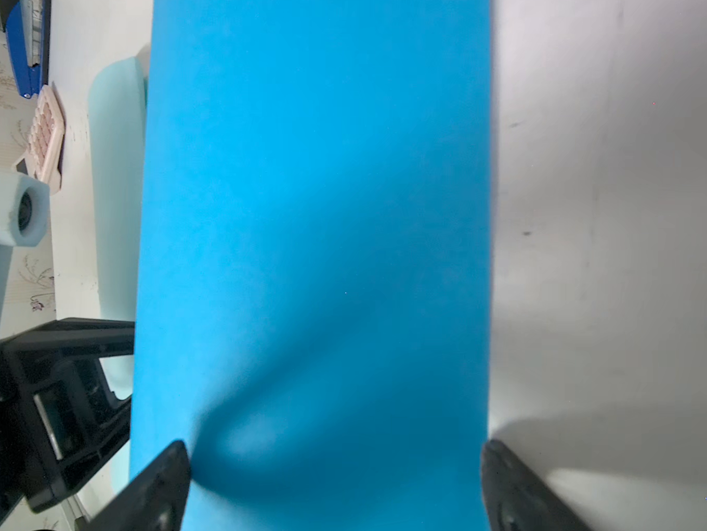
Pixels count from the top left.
viewer distance to the spot at (166, 160) ... 4.2 in
closest to lens, the spot at (146, 299) or the spot at (570, 102) ... the spot at (570, 102)
sensor-to-spot at (70, 30) distance ... 15.9 in
the spot at (166, 160) to the spot at (649, 258) dist ... 5.1 in
the spot at (293, 87) observed depth ... 3.8 in
the spot at (250, 500) distance from the spot at (70, 30) ... 21.8 in
point-to-point distance the spot at (570, 102)–the spot at (293, 87) ... 2.7 in
